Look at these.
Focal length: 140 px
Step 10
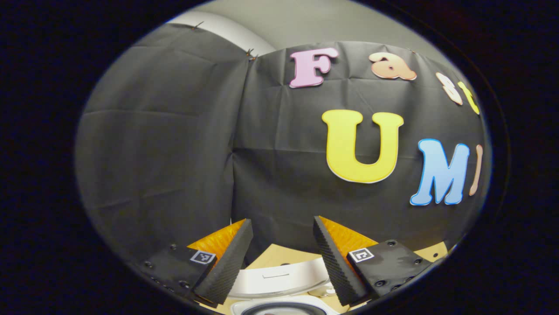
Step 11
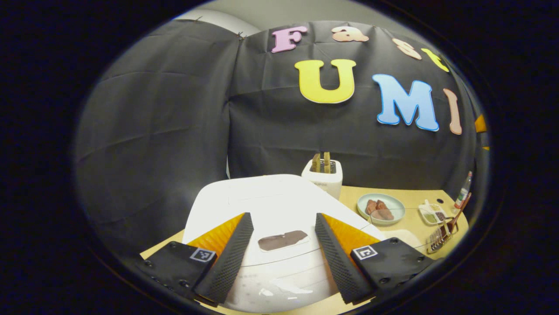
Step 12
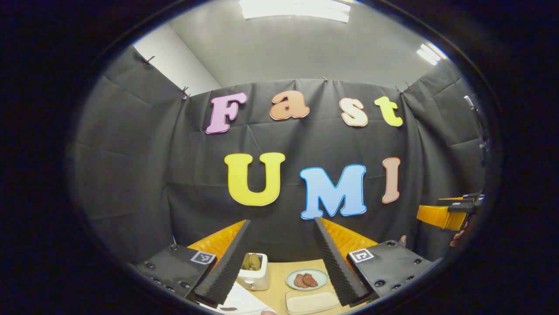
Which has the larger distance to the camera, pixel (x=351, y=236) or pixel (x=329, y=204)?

pixel (x=329, y=204)

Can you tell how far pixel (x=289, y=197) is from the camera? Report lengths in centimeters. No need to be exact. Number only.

69

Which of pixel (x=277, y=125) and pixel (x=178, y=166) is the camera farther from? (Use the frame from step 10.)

pixel (x=277, y=125)

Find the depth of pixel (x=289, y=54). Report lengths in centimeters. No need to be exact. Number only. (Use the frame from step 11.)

64

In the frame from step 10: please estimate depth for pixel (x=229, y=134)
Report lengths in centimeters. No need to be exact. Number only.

76

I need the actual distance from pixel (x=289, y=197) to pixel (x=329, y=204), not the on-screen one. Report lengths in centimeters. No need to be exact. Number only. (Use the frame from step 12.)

21

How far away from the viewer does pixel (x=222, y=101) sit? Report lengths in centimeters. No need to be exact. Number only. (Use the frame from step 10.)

70

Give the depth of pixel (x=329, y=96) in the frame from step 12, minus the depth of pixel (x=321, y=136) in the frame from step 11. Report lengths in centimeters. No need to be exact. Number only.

12

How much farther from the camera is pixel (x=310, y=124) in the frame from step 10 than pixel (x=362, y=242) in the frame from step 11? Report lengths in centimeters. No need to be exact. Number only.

51

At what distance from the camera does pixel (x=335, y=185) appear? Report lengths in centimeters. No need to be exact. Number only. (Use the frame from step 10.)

52

